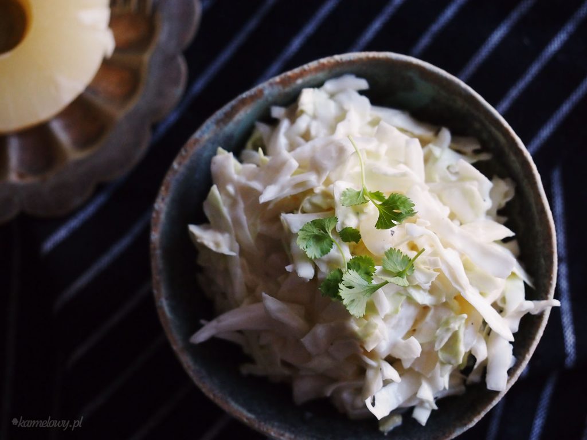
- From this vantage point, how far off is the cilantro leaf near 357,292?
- ~31.3 centimeters
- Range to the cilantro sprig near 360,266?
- ~31.7 centimeters
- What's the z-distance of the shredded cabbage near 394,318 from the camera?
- ~32.7 centimeters
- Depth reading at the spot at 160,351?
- ~41.9 centimeters
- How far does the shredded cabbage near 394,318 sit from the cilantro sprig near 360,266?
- ~2.3 centimeters
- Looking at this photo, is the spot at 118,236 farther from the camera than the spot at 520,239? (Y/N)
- Y
